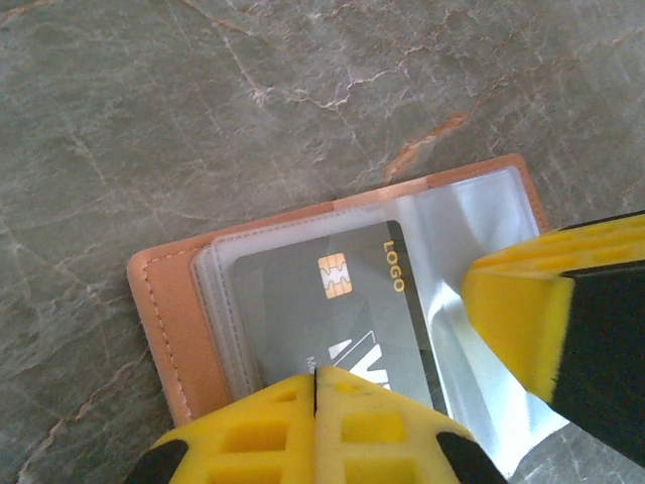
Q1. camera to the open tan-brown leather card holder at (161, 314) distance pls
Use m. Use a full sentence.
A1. Seen from the camera, the open tan-brown leather card holder at (161, 314) lies at a depth of 0.093 m.

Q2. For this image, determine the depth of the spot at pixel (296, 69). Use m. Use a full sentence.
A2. The distance between the lens and the spot at pixel (296, 69) is 0.127 m.

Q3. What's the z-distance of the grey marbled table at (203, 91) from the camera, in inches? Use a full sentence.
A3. Relative to the camera, the grey marbled table at (203, 91) sits at a depth of 4.4 in.

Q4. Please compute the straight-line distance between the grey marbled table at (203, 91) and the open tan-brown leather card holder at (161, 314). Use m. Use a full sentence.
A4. The vector from the grey marbled table at (203, 91) to the open tan-brown leather card holder at (161, 314) has a length of 0.062 m.

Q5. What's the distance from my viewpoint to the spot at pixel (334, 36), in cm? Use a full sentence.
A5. The range from the camera to the spot at pixel (334, 36) is 13.6 cm.

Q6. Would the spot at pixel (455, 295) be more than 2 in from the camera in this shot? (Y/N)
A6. Y

